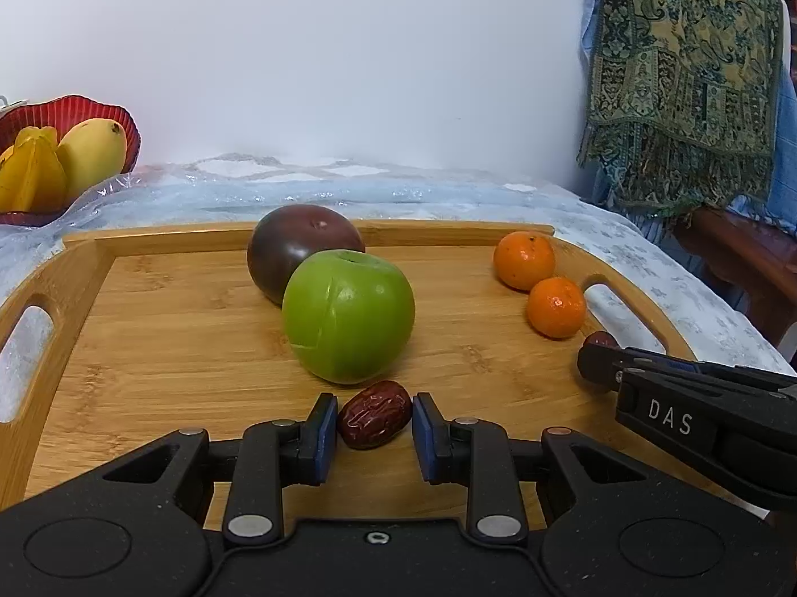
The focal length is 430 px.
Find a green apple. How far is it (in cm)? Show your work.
Location: (349, 303)
Opposite edges: (284, 295), (409, 337)
Size in the image = sqrt((409 - 284)^2 + (337 - 295)^2) = 132 px
Physical size ≈ 5.5 cm
Distance = focal length * physical size / size in the image = 430 * 5.5 / 132 = 17.9 cm
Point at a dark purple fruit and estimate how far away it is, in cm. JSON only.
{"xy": [289, 233], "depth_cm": 21.4}
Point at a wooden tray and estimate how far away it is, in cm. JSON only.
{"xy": [166, 338], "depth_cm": 20.1}
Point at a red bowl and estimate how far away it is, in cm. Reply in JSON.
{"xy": [61, 113], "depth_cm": 37.7}
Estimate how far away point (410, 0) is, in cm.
50.9
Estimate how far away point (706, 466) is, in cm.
8.2
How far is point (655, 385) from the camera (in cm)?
11.2
